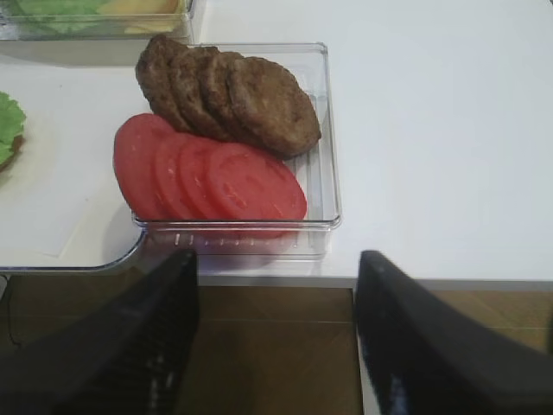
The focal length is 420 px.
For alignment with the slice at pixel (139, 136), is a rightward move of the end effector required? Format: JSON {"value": false}
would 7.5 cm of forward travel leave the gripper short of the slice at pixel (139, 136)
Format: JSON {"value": true}
